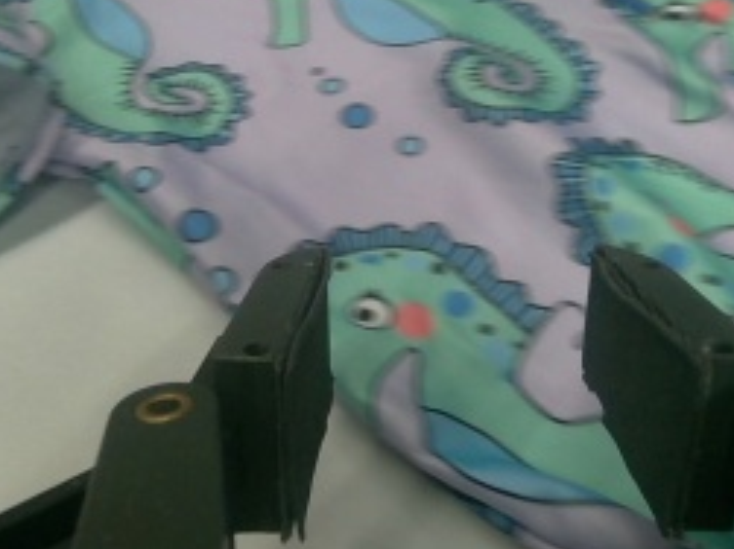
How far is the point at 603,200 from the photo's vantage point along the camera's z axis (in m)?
0.137

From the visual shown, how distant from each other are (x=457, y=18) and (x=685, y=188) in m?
0.079

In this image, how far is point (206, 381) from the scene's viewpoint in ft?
0.239

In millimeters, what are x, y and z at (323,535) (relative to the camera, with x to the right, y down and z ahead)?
(-8, 46, 113)

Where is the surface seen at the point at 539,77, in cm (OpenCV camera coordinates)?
(4.5, -5.1, 16.1)

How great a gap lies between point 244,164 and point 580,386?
91 millimetres

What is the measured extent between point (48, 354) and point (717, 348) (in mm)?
125

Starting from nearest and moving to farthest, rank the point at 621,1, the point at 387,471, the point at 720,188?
the point at 387,471 → the point at 720,188 → the point at 621,1

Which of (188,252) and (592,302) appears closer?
(592,302)

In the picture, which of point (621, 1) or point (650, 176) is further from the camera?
point (621, 1)

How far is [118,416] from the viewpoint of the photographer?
0.068m

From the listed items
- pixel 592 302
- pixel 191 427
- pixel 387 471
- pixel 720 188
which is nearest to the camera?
pixel 191 427

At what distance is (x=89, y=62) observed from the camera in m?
0.178

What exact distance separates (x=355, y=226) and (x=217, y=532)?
0.094 metres

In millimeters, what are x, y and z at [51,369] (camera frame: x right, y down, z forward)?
(-65, 20, 134)

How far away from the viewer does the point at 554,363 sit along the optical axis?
4.72 inches

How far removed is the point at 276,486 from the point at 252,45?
140 millimetres

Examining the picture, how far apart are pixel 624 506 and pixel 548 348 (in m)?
0.031

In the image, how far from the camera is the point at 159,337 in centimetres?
13.6

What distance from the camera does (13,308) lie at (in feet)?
0.467

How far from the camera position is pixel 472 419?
0.116 m

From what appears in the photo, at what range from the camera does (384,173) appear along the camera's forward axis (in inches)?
5.84

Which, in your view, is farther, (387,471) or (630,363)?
(387,471)
